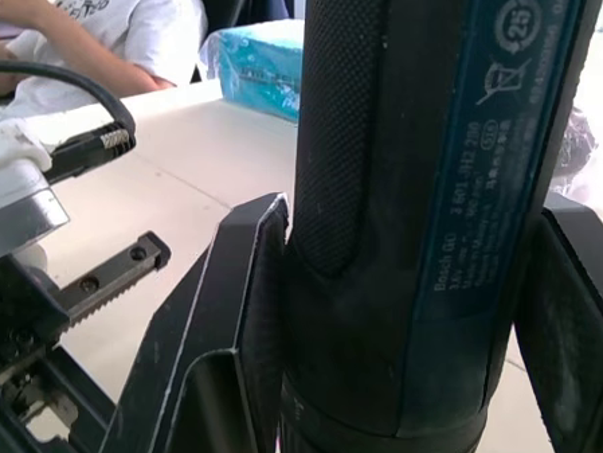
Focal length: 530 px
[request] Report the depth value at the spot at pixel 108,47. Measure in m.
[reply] 0.988 m from the camera.
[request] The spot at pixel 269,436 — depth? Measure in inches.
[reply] Roughly 3.0 in.
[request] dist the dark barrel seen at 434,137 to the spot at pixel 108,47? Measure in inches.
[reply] About 41.6 in.
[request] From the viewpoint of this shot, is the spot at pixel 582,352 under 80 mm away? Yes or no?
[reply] yes
